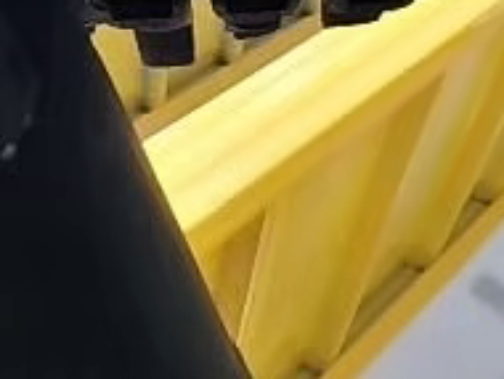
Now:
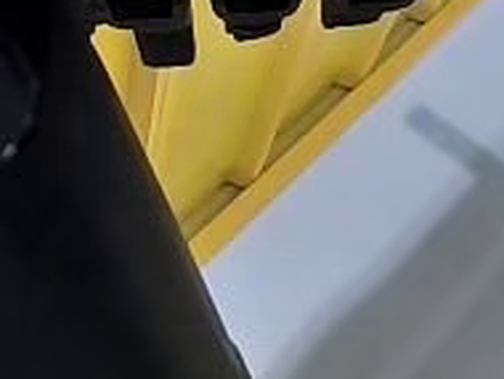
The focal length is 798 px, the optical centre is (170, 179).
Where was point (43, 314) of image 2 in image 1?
on the gripper
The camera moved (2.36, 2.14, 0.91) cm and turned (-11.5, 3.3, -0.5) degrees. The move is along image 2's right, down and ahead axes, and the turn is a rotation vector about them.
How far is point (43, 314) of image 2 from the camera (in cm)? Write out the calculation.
In image 1: it moves with the camera, so can't triangulate
Depth by eye ≈ 5.6 cm
